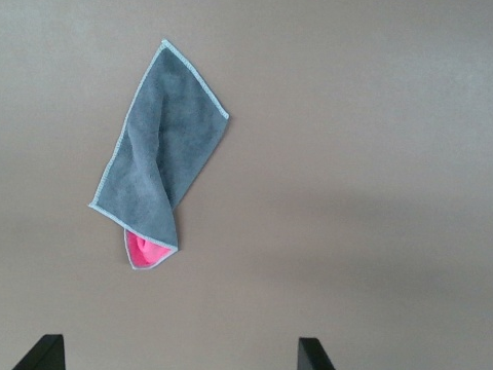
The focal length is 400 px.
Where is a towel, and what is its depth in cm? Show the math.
Position in the image: (175, 122)
Opposite edges: (126, 246), (197, 72)
Apparent size = √((197 − 126)² + (246 − 72)²) = 188 px
True size ≈ 24.8 cm
Distance from the camera = focal length × true size ÷ apparent size = 400 × 24.8 ÷ 188 = 52.8 cm
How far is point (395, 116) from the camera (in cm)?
49.3
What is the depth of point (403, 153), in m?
0.503
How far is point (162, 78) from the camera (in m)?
0.495
